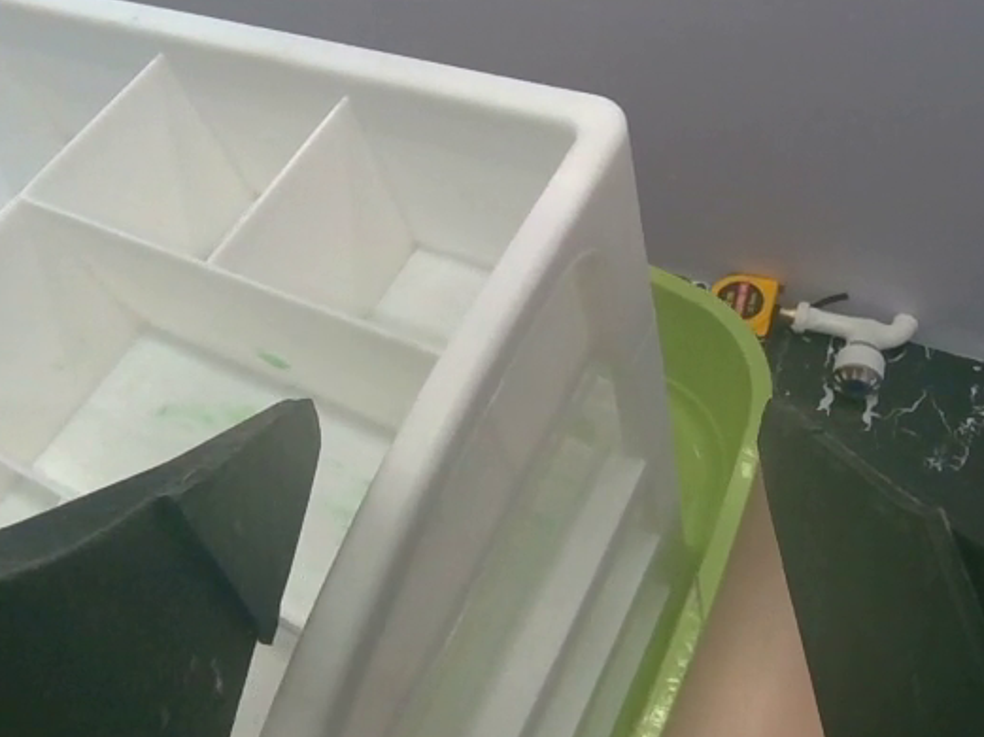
does the tool need to go right to center on the white organizer at (125, 220)
Yes or no?
=> no
How far must the end effector move forward until its tips are level with the white organizer at (125, 220), in inches?
=> around 3 inches
